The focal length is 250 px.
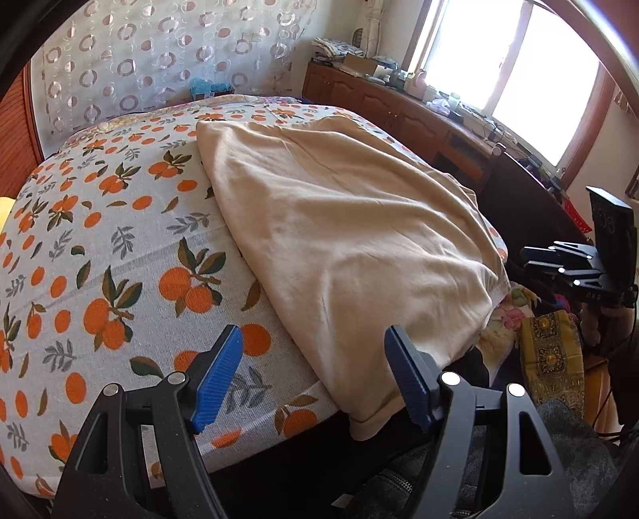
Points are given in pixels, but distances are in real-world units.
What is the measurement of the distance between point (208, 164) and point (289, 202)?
4.24 inches

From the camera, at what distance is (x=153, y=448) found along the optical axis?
0.083 metres

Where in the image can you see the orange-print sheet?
[100, 248]

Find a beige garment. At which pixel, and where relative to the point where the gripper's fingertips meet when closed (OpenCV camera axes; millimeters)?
(340,240), offset (19, -55, 45)

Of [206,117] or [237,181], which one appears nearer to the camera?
[237,181]

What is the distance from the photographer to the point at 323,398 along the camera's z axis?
0.416 feet

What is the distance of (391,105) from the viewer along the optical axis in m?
1.270

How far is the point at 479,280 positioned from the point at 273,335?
6.35 inches

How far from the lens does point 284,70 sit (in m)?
1.612

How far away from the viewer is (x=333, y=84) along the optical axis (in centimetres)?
156.3

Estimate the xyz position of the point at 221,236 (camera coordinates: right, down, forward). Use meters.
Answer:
(-0.071, -0.025, 0.179)

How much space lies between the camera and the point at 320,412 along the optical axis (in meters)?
0.122

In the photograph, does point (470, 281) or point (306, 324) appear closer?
point (306, 324)

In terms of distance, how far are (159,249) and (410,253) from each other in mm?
185

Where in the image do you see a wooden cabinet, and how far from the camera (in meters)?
(380, 104), 1.334 meters

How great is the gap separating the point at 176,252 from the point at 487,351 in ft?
2.041

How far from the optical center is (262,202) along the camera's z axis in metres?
0.188

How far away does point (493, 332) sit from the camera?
0.484 meters

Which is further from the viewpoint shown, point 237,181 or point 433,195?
point 433,195

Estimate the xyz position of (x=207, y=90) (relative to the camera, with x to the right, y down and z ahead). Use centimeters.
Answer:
(-79.0, -133.3, 135.9)
